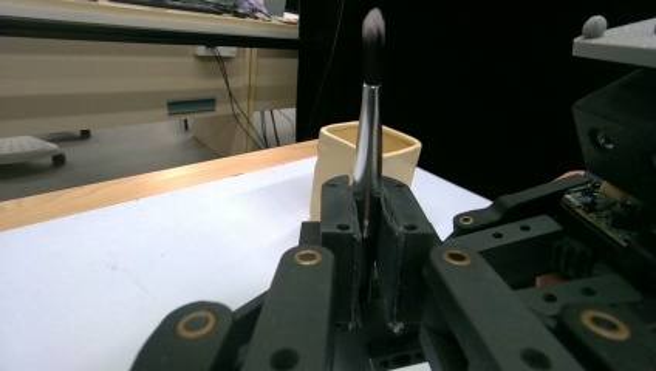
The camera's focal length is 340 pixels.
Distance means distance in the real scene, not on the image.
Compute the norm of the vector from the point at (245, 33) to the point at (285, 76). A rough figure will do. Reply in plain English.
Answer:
Straight-line distance, the point at (245, 33) to the point at (285, 76): 524 millimetres.
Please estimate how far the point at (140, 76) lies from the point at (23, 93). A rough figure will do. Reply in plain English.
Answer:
The estimated distance from the point at (23, 93) to the point at (140, 76) is 340 millimetres.
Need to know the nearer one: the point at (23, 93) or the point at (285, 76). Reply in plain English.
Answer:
From the camera's viewpoint, the closer of the point at (23, 93) and the point at (285, 76) is the point at (23, 93).
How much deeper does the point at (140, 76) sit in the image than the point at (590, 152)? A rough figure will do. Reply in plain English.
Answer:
Relative to the point at (590, 152), the point at (140, 76) is further back by 1113 millimetres.
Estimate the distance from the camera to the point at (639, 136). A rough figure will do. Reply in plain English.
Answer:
From where the picture was taken, the point at (639, 136) is about 103 millimetres away.
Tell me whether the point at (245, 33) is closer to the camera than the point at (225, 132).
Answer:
yep
